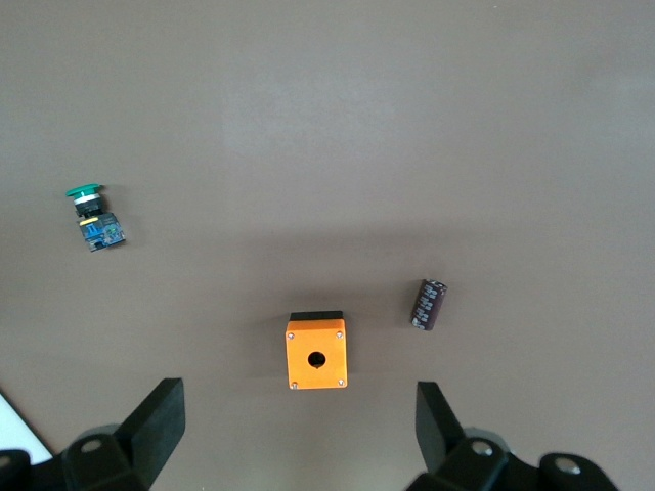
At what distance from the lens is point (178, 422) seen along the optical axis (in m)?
0.142

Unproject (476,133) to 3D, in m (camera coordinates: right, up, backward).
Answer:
(0.182, 0.142, -0.492)

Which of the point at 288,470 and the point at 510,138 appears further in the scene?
the point at 288,470

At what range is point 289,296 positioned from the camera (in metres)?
0.534

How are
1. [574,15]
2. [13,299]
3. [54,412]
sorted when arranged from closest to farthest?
[574,15], [13,299], [54,412]

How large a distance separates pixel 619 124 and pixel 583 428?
0.432 meters

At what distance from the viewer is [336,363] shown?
49.0cm

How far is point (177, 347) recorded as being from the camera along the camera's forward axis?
1.798 ft

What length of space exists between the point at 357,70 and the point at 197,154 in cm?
22.3

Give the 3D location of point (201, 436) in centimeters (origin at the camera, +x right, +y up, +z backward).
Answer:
(-19.0, -27.8, -57.8)

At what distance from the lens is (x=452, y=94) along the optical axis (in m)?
0.482

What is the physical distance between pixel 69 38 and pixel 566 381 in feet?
2.594

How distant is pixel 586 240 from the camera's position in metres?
0.522

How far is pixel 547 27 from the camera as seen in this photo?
46.7cm

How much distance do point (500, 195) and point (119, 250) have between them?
1.650 feet

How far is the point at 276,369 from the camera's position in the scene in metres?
0.557

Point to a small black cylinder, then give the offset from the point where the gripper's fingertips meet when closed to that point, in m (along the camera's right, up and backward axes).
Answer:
(429, 303), offset (0.138, -0.012, -0.345)

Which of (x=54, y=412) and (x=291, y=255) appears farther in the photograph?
(x=54, y=412)
